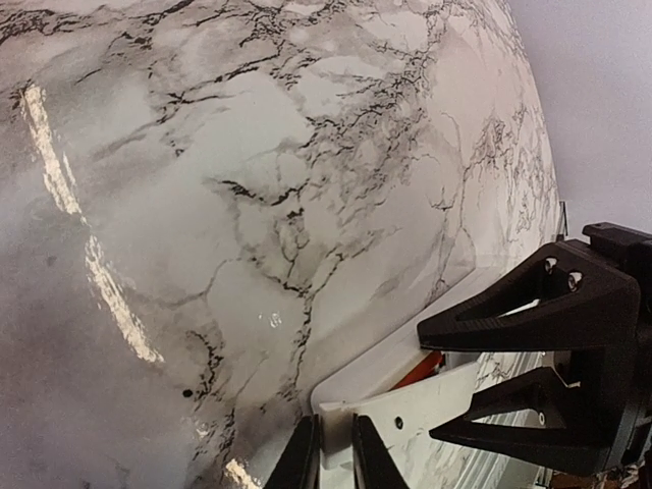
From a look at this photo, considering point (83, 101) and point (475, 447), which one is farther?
point (475, 447)

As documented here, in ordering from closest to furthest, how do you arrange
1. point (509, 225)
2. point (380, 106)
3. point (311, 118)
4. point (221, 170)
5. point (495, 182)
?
point (221, 170) < point (311, 118) < point (380, 106) < point (495, 182) < point (509, 225)

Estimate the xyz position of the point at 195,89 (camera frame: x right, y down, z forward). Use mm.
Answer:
(-37, -44, 82)

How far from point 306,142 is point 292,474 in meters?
0.096

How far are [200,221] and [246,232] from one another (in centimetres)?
1.4

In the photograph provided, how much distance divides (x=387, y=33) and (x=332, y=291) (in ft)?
0.427

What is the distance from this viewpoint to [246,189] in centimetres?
9.4

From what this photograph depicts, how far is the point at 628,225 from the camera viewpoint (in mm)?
493

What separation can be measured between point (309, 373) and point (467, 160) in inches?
6.56

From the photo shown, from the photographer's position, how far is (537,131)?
410 mm

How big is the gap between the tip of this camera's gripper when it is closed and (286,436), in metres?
0.020

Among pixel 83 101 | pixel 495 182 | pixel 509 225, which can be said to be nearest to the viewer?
pixel 83 101

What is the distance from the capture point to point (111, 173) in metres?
0.068

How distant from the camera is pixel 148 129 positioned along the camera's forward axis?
73 mm

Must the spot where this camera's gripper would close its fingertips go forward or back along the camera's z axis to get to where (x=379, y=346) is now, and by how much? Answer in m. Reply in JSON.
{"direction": "forward", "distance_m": 0.033}

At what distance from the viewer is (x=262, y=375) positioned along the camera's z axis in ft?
0.317

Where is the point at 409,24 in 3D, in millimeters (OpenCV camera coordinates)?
(44, -129, 163)

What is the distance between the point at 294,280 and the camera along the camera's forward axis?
10.6cm

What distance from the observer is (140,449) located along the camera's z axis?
6.8cm

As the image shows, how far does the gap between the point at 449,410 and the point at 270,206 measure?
9.8cm

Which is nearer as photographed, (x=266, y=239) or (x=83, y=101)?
(x=83, y=101)

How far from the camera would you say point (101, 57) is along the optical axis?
6.2 cm

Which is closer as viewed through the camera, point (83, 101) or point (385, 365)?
point (83, 101)

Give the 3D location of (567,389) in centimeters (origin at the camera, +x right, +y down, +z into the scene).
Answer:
(11.3, 6.6, 12.9)

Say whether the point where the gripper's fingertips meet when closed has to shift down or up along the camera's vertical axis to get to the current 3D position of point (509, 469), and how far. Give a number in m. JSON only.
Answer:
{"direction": "down", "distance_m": 0.210}

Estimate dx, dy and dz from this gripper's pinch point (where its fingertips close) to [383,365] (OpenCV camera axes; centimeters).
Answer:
(1.7, -1.4, 2.1)

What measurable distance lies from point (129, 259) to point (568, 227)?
0.735 m
